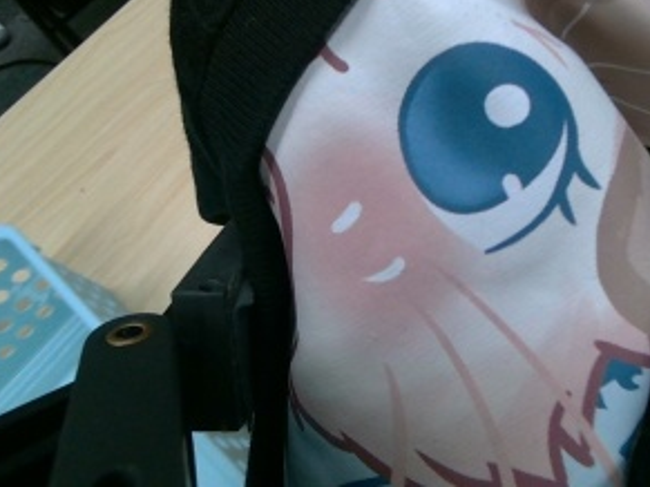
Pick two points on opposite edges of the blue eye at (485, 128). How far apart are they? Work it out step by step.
True size ≈ 2.3 cm
Opposite edges: (456, 48), (524, 235)
Size in pixels = √((524 - 456)² + (235 - 48)²) = 199 px
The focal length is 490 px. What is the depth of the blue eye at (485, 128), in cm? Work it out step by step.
Distance = focal length · true size / size in pixels = 490 · 2.3 / 199 = 5.7 cm
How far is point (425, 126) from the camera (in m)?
0.057
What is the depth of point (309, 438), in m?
0.069
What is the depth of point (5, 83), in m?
1.354
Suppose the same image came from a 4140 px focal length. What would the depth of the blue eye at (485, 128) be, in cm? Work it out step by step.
Distance = focal length · true size / size in pixels = 4140 · 2.3 / 199 = 47.8 cm
